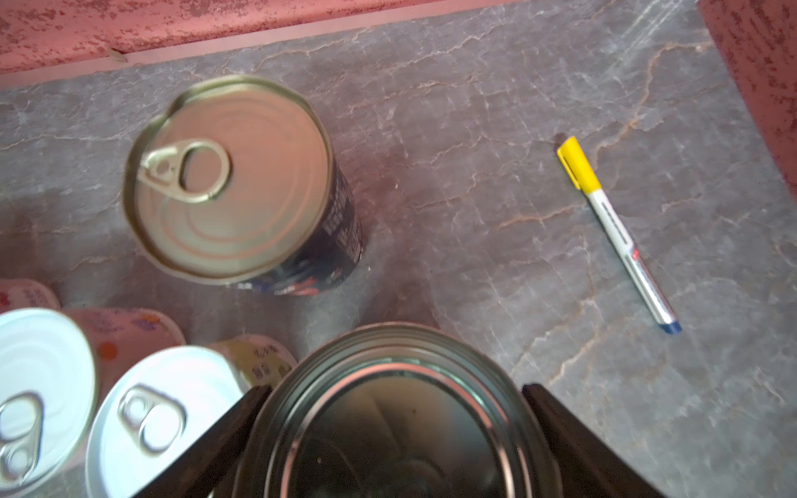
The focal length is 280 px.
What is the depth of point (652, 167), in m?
0.22
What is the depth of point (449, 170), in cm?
21.6
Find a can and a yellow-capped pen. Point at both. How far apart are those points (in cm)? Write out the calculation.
Can: pixel (239, 203), depth: about 9.8 cm
Yellow-capped pen: pixel (571, 154), depth: about 20.8 cm
Gap in the image plane: about 19.3 cm
Depth gap = 20.8 - 9.8 = 11.0 cm
Total distance = sqrt(gap in the image plane^2 + depth gap^2) = sqrt(19.3^2 + 11.0^2) = 22.2 cm
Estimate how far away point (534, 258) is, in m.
0.20
